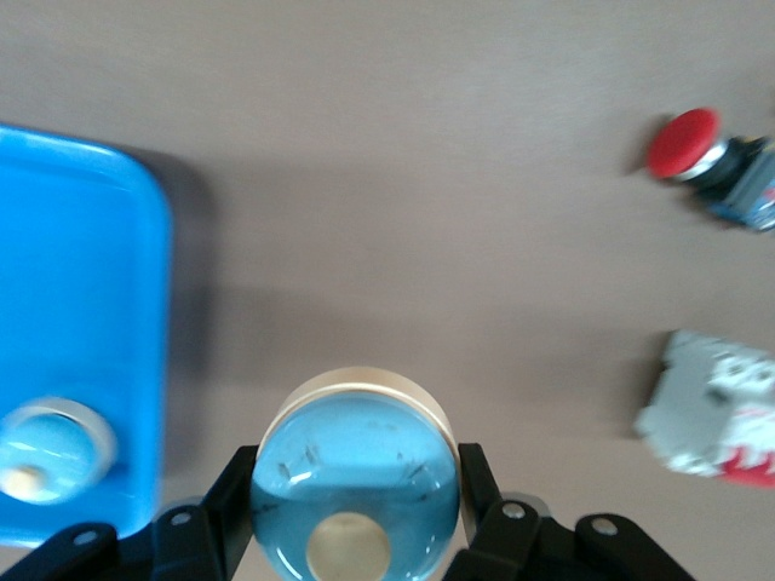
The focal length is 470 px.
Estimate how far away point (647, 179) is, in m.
0.270
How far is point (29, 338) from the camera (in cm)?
28.8
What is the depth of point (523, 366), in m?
0.305
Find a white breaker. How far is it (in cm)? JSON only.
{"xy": [713, 406], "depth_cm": 25.9}
